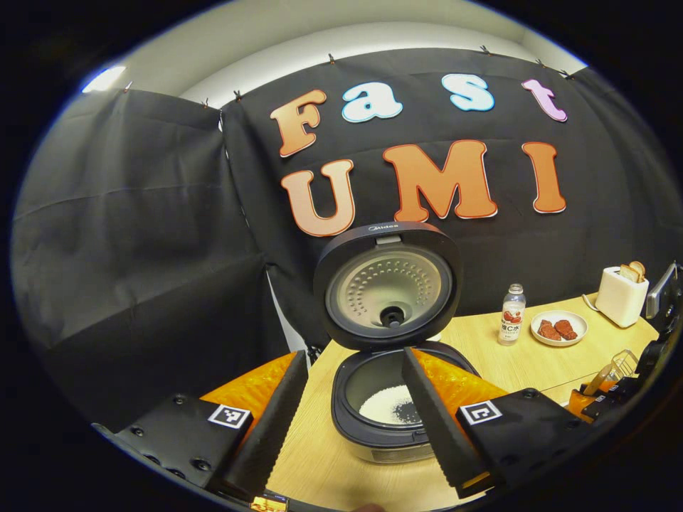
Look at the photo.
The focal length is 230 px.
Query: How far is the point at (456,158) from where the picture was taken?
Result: 60.4cm.
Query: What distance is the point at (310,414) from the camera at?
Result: 38.6cm.
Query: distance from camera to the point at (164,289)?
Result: 56.7cm.
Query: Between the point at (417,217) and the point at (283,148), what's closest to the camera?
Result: The point at (417,217).
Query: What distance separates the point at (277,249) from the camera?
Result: 101.4cm.
